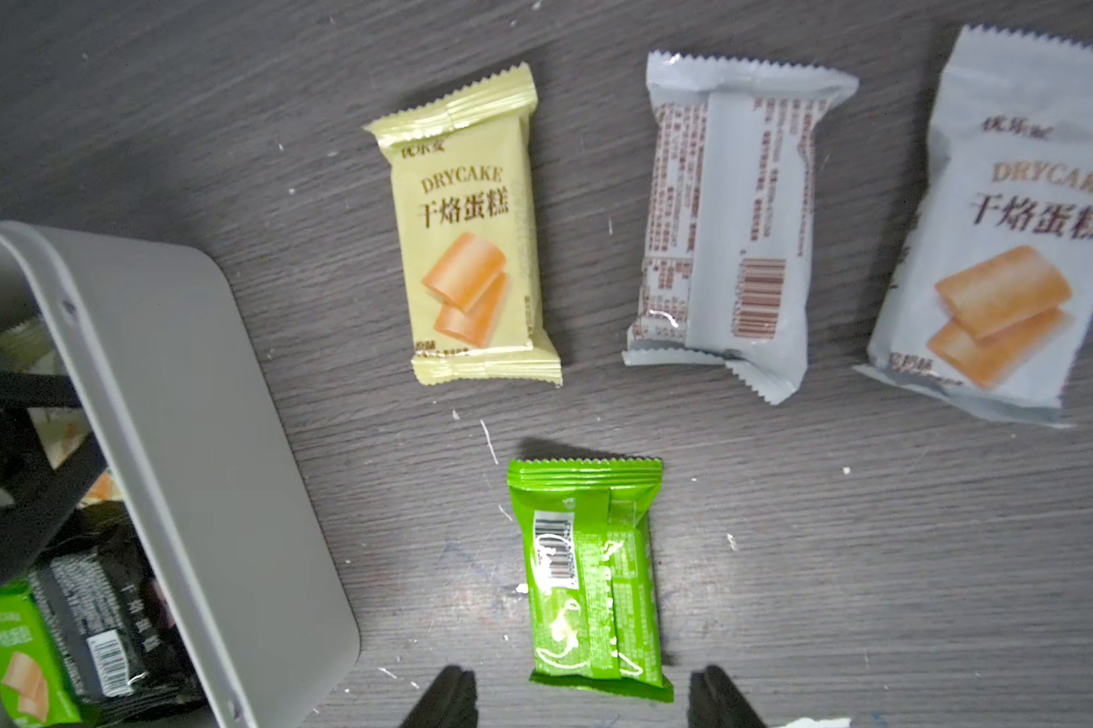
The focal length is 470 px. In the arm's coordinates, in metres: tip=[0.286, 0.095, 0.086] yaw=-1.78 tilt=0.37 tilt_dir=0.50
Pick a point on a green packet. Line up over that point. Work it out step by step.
Green packet: at (580, 502)
Spot straight below the gripper: (648, 543)
Error right in the image ≈ -0.025 m
Error up in the image ≈ 0.010 m
Image right, in the arm's axes = (cos(yaw), sin(yaw)) = (cos(-1.78), sin(-1.78)) = (-0.208, -0.978)
Image up, in the arm's axes = (-sin(yaw), cos(yaw)) = (0.978, -0.208)
Move = error right · image right + error up · image up = -0.025 · (-0.208, -0.978) + 0.010 · (0.978, -0.208) = (0.015, 0.022) m
Target = tip + move = (0.286, 0.095) + (0.015, 0.022) = (0.301, 0.117) m
Length of the move = √(0.015² + 0.022²) = 0.027 m
Lined up before the move (within 0.02 m)? 0.027 ≥ 0.02, so no
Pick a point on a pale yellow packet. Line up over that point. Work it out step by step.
Pale yellow packet: at (454, 145)
Spot straight below the gripper: (648, 543)
Error right in the image ≈ -0.062 m
Error up in the image ≈ 0.118 m
Image right, in the arm's axes = (cos(yaw), sin(yaw)) = (cos(-1.78), sin(-1.78)) = (-0.208, -0.978)
Image up, in the arm's axes = (-sin(yaw), cos(yaw)) = (0.978, -0.208)
Move = error right · image right + error up · image up = -0.062 · (-0.208, -0.978) + 0.118 · (0.978, -0.208) = (0.128, 0.036) m
Target = tip + move = (0.286, 0.095) + (0.128, 0.036) = (0.414, 0.131) m
Length of the move = √(0.128² + 0.036²) = 0.133 m
Lined up before the move (within 0.02 m)? 0.133 ≥ 0.02, so no
